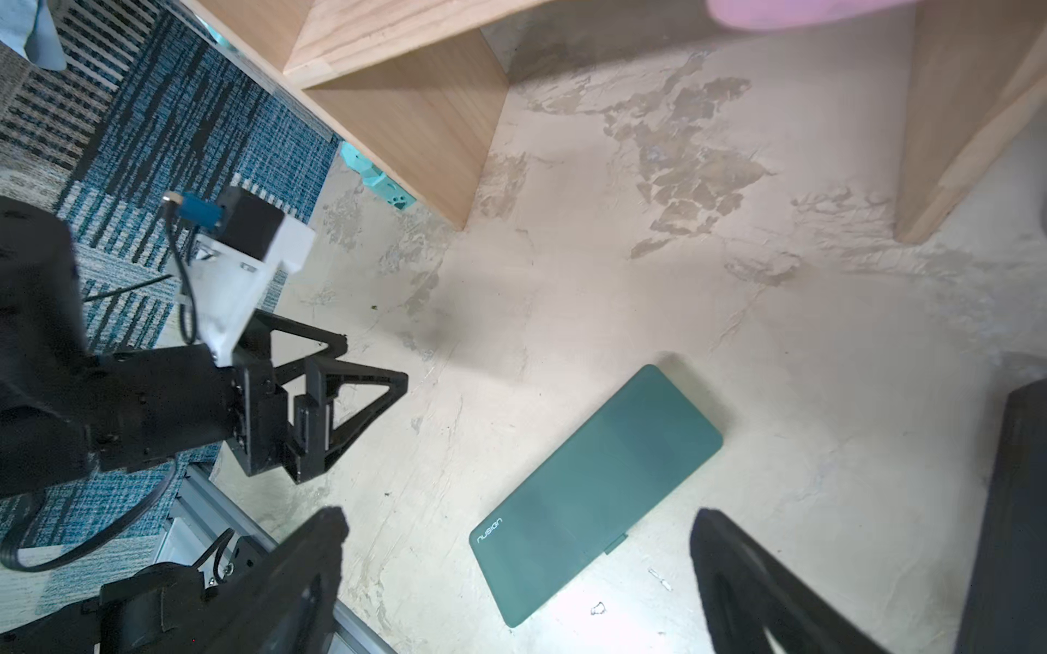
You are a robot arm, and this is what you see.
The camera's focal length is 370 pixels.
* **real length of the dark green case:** 19.7 centimeters
